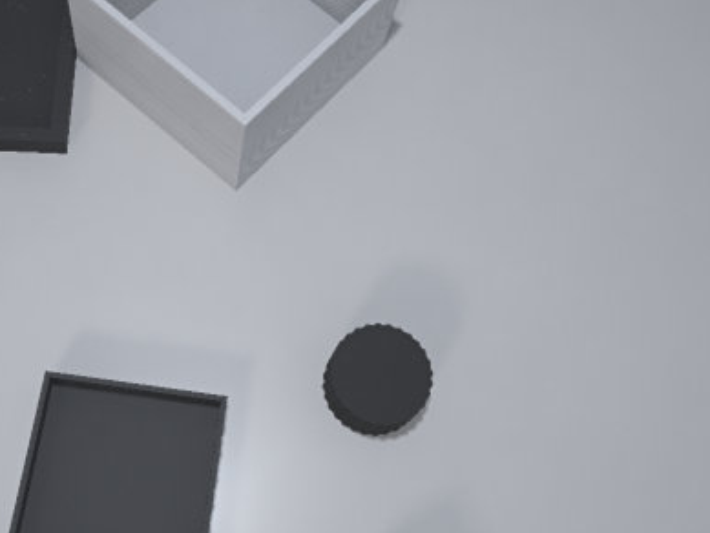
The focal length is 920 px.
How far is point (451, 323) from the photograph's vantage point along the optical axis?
1.597 ft

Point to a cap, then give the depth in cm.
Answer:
(376,378), 44.2 cm

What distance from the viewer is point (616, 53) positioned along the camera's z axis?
0.571 metres

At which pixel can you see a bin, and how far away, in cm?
(232, 13), 53.0 cm

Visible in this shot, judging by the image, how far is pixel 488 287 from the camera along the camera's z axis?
1.634ft

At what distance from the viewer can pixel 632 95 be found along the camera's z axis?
0.561 m

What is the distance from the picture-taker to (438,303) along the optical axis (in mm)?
490

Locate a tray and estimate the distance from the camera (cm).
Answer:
(115, 502), 42.1 cm

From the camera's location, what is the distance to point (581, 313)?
50.3cm

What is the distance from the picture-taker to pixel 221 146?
462 mm

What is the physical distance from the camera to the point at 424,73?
1.776 ft
